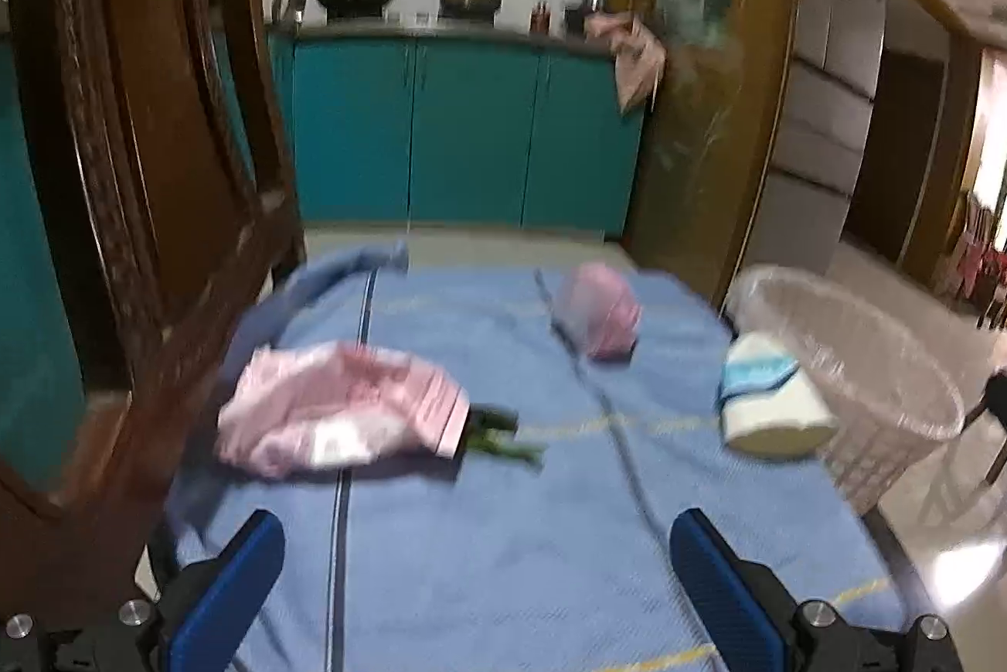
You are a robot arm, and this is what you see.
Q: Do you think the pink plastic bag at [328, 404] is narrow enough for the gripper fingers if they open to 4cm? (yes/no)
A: No.
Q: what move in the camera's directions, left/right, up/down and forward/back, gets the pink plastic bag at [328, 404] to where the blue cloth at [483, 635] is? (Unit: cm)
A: Right by 8.5cm, down by 9.8cm, back by 6.8cm.
